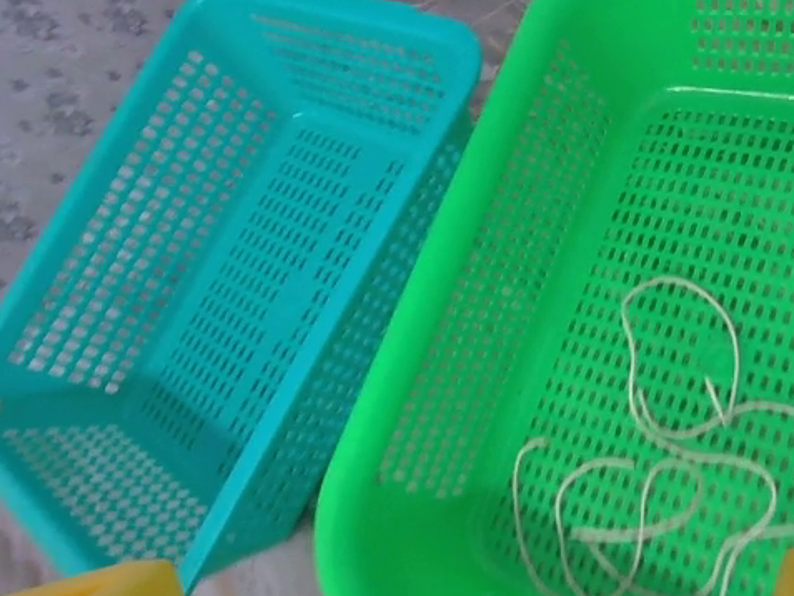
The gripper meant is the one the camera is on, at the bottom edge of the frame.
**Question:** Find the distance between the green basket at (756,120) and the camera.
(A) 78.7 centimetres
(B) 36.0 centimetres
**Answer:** B

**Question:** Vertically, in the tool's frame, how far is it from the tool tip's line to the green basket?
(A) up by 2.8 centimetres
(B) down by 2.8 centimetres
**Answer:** A

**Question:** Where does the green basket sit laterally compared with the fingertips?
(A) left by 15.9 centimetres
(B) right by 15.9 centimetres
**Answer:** B

